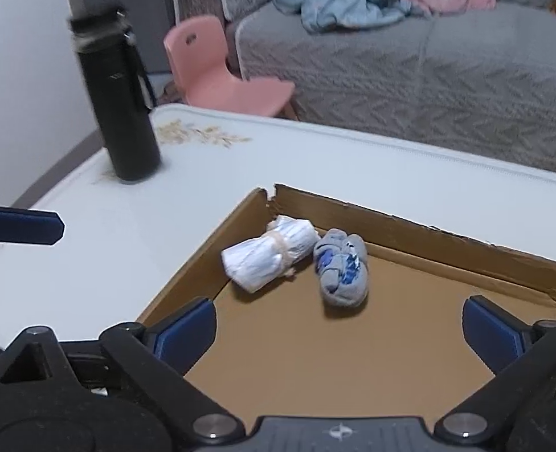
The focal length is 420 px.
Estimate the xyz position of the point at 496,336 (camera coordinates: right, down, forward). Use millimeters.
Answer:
(56, 29, 97)

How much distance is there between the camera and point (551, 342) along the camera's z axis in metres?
0.075

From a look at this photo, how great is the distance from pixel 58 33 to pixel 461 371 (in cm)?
150.5

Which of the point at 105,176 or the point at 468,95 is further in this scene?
the point at 468,95

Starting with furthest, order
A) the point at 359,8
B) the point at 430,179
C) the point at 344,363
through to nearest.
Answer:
the point at 359,8 → the point at 430,179 → the point at 344,363

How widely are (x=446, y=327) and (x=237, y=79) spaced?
114.5 cm

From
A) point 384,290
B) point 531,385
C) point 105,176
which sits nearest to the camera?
point 531,385

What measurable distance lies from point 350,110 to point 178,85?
0.498 meters

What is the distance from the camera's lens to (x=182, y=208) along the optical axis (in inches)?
18.59

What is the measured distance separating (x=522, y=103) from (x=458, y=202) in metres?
0.750

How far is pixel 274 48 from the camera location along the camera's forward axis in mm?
1191

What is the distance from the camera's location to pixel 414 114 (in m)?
1.118

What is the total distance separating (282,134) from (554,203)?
0.353 m

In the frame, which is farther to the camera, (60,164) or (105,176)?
(60,164)

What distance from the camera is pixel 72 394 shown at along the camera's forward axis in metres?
0.063

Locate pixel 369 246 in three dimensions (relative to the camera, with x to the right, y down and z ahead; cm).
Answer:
(8.2, 1.9, 37.5)

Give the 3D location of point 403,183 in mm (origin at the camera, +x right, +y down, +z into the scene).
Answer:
(137, -47, 453)

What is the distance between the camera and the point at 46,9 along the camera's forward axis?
1.137 metres

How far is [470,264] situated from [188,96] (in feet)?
3.241

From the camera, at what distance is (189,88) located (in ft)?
3.731

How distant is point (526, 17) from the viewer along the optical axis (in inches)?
41.58

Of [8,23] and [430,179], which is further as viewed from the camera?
[8,23]

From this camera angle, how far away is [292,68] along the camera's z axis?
47.34 inches
